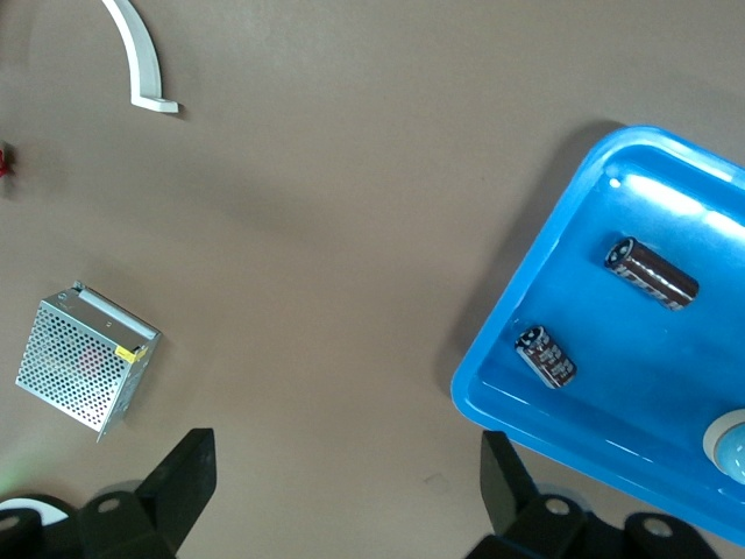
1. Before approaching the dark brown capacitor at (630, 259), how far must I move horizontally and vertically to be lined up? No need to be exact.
right: 20 cm, then up: 7 cm
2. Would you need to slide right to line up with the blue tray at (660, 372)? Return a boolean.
true
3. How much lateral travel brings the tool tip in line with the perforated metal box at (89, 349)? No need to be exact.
left: 26 cm
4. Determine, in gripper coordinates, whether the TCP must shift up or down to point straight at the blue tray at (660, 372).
down
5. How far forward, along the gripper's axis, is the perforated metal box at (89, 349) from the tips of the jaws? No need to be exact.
around 25 cm
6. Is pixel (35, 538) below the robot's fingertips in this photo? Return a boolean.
true
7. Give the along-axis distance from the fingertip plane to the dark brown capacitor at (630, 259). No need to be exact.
around 17 cm
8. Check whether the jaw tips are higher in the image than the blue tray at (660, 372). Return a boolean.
false
